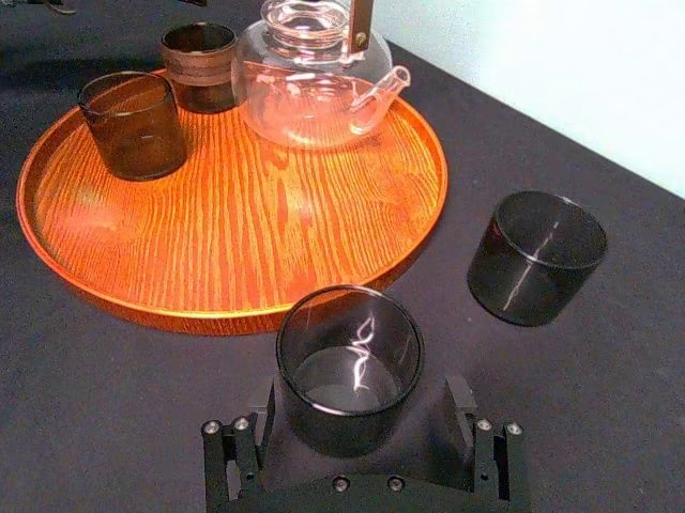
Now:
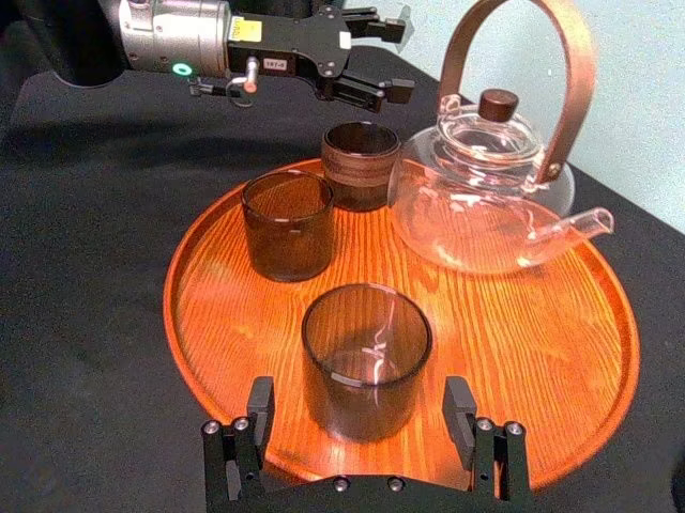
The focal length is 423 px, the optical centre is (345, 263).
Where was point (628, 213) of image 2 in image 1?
[455, 87]
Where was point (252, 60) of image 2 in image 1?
out of view
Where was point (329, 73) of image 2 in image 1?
out of view
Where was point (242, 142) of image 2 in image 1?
[84, 62]
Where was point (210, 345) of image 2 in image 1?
[75, 241]
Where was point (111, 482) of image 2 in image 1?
out of view
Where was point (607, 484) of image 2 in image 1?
[421, 281]
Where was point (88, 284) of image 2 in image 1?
out of view
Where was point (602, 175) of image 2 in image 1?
[436, 59]
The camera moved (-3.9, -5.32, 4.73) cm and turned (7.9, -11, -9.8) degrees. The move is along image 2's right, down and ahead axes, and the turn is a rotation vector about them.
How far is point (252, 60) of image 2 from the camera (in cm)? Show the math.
Same point in image 1: out of view, so can't triangulate
Depth by eye ≈ 33.9 cm
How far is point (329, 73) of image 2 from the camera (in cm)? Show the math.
Same point in image 1: out of view, so can't triangulate
Depth by eye ≈ 33.3 cm
